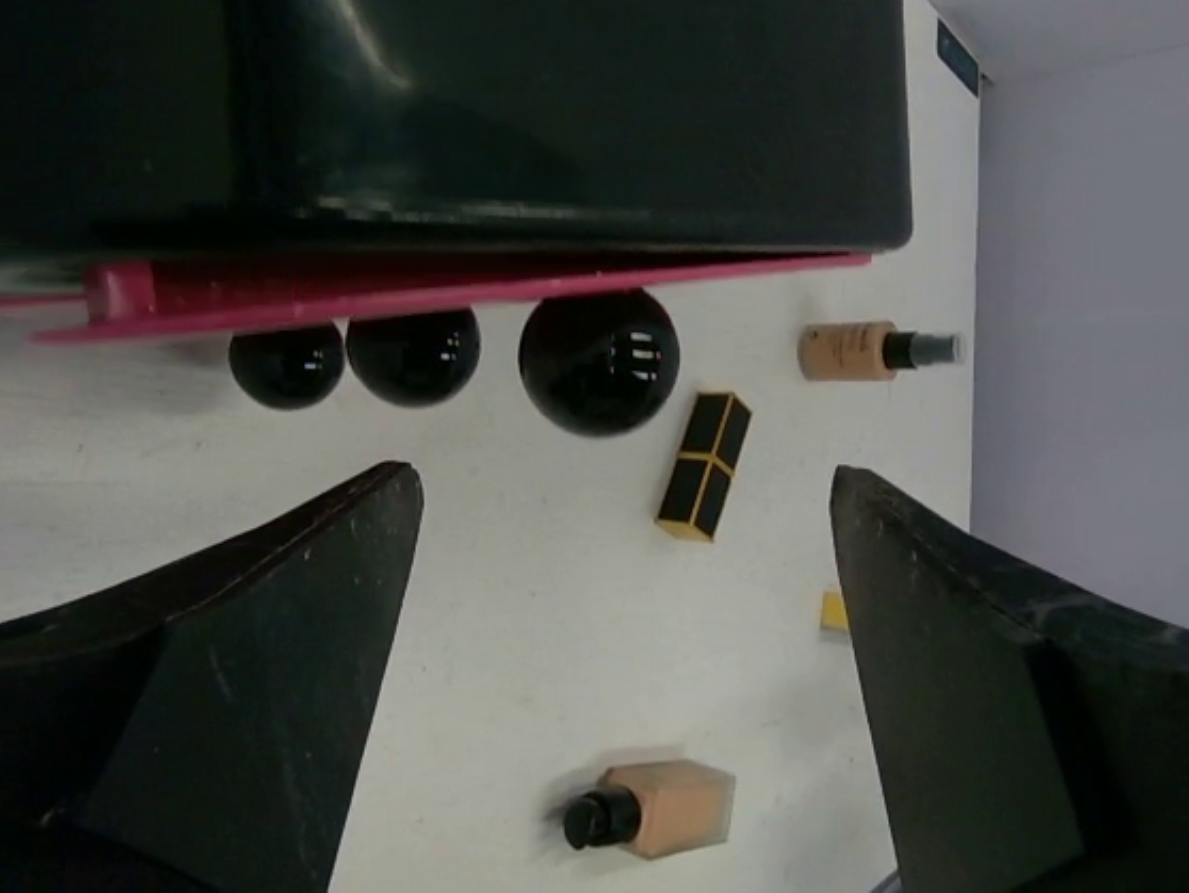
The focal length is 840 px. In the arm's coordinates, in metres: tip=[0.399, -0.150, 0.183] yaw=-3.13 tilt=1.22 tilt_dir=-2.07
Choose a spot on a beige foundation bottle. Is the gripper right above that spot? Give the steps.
Beige foundation bottle: at (655, 808)
Where the gripper would land: (201, 471)
Error right in the image ≈ 0.187 m
Error up in the image ≈ -0.150 m
Image right, in the arm's axes = (cos(yaw), sin(yaw)) = (cos(-3.13), sin(-3.13)) = (-1.000, -0.012)
Image up, in the arm's axes = (-sin(yaw), cos(yaw)) = (0.012, -1.000)
Move = error right · image right + error up · image up = 0.187 · (-1.000, -0.012) + (-0.150) · (0.012, -1.000) = (-0.189, 0.148) m
New position = tip + move = (0.399, -0.150) + (-0.189, 0.148) = (0.210, -0.002) m
Distance to move = √((-0.189)² + 0.148²) = 0.240 m
Lined up (within 0.02 m)? 0.240 ≥ 0.02, so no
